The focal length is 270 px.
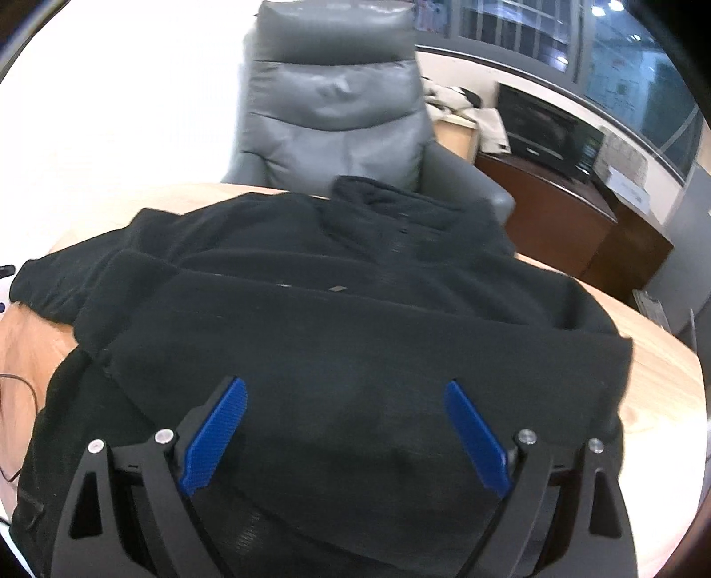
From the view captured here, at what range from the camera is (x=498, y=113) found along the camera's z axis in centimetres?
87.0

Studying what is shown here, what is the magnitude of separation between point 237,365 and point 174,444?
100mm

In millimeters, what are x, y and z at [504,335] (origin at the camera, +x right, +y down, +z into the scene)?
(111, 24, 167)

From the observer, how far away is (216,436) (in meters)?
0.08

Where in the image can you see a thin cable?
[35,400]

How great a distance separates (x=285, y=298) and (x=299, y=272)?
5.8cm

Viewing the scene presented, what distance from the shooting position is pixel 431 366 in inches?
6.23

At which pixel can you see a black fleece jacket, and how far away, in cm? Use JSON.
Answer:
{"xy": [347, 311], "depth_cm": 18.3}

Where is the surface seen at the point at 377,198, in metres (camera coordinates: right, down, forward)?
(0.038, -0.129, 0.323)

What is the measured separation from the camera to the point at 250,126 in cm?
76.1

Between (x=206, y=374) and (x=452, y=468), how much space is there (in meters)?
0.16

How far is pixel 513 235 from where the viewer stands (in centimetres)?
108.3

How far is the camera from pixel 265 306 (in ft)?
0.61

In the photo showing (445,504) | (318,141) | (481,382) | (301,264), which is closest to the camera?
(445,504)

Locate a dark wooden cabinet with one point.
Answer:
[578, 213]

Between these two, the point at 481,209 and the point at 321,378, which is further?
the point at 481,209

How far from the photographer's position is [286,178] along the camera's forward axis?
0.82m

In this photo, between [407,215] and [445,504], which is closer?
[445,504]

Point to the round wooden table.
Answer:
[658, 378]

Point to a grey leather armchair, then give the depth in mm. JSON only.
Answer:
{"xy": [333, 102], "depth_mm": 707}

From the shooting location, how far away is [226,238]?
0.29 m

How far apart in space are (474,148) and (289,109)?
758mm
